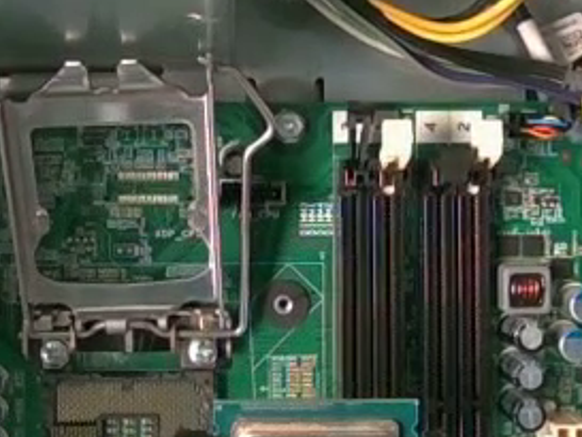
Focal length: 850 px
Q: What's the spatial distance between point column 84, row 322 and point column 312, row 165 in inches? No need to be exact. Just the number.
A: 3
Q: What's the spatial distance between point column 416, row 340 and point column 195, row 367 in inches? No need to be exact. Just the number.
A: 2
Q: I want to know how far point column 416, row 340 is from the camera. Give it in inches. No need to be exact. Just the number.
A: 8
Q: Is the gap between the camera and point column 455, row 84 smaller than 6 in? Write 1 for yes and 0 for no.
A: 0
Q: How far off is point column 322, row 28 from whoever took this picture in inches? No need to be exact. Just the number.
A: 9
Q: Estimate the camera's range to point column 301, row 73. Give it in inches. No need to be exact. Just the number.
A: 9
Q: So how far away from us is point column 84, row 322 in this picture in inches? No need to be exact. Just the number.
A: 8
